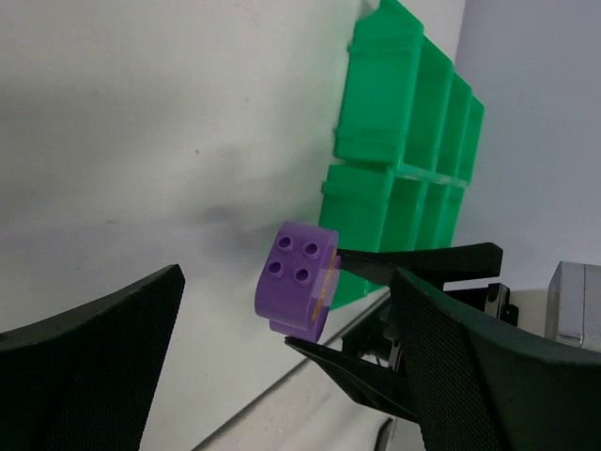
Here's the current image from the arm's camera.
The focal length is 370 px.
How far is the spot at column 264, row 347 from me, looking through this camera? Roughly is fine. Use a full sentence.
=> Relative to the camera, the spot at column 264, row 347 sits at a depth of 40 cm.
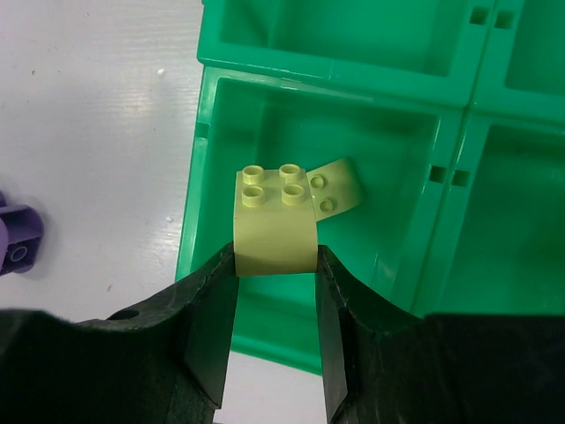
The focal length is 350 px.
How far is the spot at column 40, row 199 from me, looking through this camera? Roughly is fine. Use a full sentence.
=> Relative to the camera, the spot at column 40, row 199 sits at a depth of 28 cm.
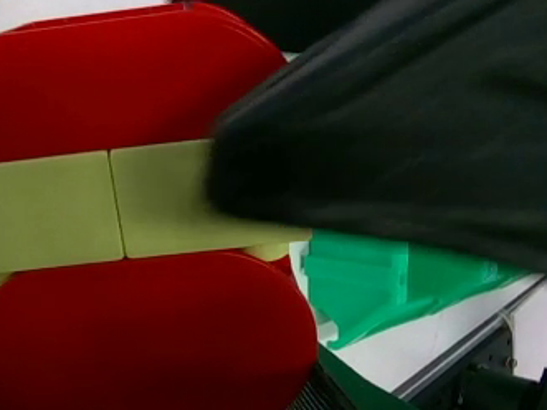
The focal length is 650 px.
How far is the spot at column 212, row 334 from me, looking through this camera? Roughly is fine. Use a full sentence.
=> Relative to the camera, the spot at column 212, row 334 sits at a depth of 11 cm.
